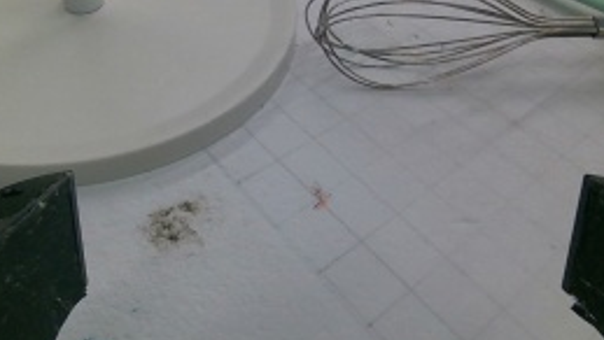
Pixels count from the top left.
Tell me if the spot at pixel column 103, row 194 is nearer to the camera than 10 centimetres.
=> nope
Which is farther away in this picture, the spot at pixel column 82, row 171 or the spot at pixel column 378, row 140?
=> the spot at pixel column 378, row 140
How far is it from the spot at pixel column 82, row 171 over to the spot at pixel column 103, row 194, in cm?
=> about 1.1 centimetres
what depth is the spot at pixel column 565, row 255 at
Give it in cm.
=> about 18.8 centimetres
